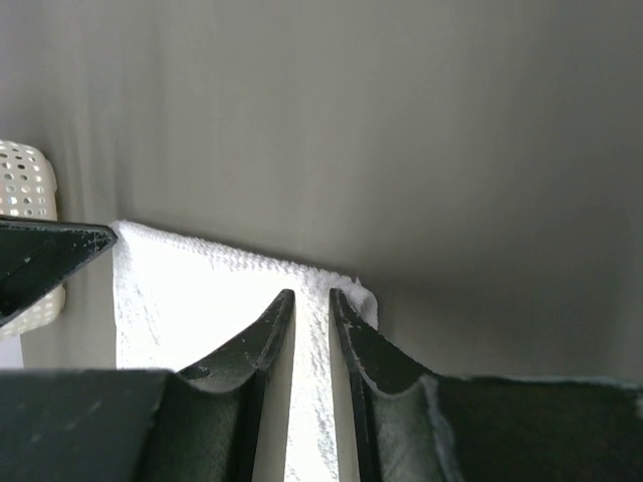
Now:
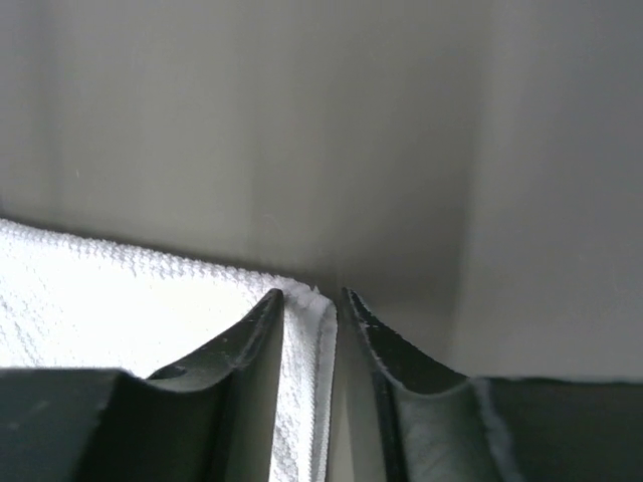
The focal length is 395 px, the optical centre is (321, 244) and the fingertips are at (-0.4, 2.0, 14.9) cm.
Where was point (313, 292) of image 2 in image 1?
[354, 283]
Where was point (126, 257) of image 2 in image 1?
[208, 252]
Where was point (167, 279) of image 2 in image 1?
[234, 271]
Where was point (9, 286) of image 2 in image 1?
[140, 277]
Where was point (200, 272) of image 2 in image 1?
[259, 266]
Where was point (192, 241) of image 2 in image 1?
[260, 238]
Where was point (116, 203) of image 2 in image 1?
[205, 205]
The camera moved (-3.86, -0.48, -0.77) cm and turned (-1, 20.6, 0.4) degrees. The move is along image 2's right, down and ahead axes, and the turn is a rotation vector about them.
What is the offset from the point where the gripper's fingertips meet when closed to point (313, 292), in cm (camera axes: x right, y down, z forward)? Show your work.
Match in image 1: (354, 283)
Lens distortion: small
With the camera's turn undone = (354, 283) rotated by (1, -20.6, -0.4) degrees = (209, 278)
Disparity in x = 209 - 313 = -104 px
Pixels from centre = 209 - 321 = -112 px
Depth = (focal length * move right - pixels from centre * move ahead) / disparity = (395 * (-3.86) - (-112) * (-0.77)) / (-104) = (-1524.7 - 86.24) / (-104) = -1610.94 / (-104) = 15.5 cm
Right of the camera = (x - centre x) * depth / focal length = (313 - 321) * 15.5 / 395 = -0.3 cm
Down from the camera = (y - centre y) * depth / focal length = (292 - 244) * 15.5 / 395 = 1.9 cm
Offset = (right, down, depth) - fingertips = (-0.3, 1.9, 15.5) - (-0.4, 2.0, 14.9) = (0.1, -0.1, 0.6) cm
If I closed now, would that point be between the fingertips? yes
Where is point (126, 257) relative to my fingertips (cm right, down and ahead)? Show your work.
Match in image 1: (208, 252)
Lens distortion: small
With the camera's turn undone = (208, 252) rotated by (1, -20.6, -0.4) degrees = (28, 247)
Disparity in x = 28 - 126 = -98 px
Pixels from centre = 28 - 321 = -293 px
Depth = (focal length * move right - pixels from centre * move ahead) / disparity = (395 * (-3.86) - (-293) * (-0.77)) / (-98) = (-1524.7 - 225.61) / (-98) = -1750.31 / (-98) = 17.9 cm
Right of the camera = (x - centre x) * depth / focal length = (126 - 321) * 17.9 / 395 = -8.8 cm
Down from the camera = (y - centre y) * depth / focal length = (257 - 244) * 17.9 / 395 = 0.6 cm
Offset = (right, down, depth) - fingertips = (-8.8, 0.6, 17.9) - (-0.4, 2.0, 14.9) = (-8.4, -1.4, 3.0) cm
If I closed now, would that point be between the fingertips? no
